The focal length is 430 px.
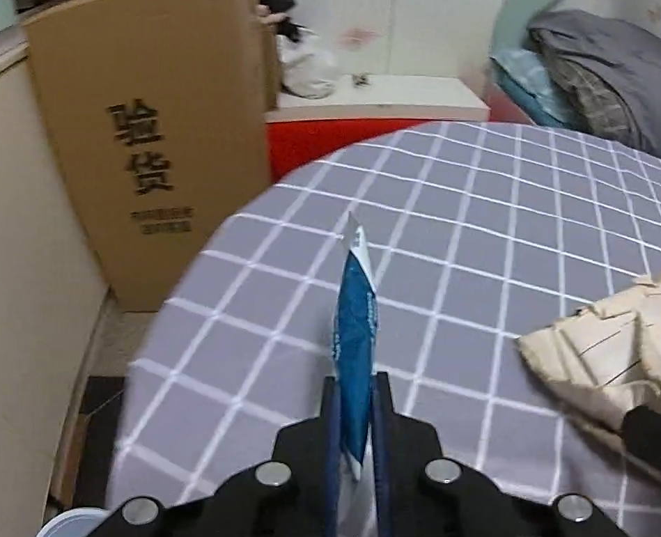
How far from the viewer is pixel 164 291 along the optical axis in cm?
108.0

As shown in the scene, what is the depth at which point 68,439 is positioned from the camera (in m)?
0.799

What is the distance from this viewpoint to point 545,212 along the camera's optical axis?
268 millimetres

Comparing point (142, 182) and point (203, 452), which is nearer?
point (203, 452)

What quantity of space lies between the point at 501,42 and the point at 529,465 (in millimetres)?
1556

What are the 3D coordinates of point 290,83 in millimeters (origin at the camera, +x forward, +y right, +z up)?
(1205, -125, 558)

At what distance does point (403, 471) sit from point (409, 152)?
11.08 inches

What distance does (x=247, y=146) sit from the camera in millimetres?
835

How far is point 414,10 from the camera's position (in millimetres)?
1255

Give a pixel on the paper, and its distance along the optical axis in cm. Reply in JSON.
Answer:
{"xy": [633, 345], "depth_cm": 17.1}

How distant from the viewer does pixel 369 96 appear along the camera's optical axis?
1.236 m

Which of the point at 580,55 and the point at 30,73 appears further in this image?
the point at 580,55

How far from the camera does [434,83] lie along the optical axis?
1345 mm

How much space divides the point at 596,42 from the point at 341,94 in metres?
0.825

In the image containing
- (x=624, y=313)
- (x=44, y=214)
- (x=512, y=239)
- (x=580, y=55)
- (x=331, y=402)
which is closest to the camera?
(x=331, y=402)

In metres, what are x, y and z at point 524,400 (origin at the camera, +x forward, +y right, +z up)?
(0.167, 0.084, -0.057)

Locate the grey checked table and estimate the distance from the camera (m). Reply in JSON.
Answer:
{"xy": [487, 232], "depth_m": 0.250}

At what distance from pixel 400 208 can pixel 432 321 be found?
9.2 centimetres

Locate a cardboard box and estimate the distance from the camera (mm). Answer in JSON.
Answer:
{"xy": [152, 122], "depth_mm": 766}

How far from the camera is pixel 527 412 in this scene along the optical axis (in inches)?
6.38
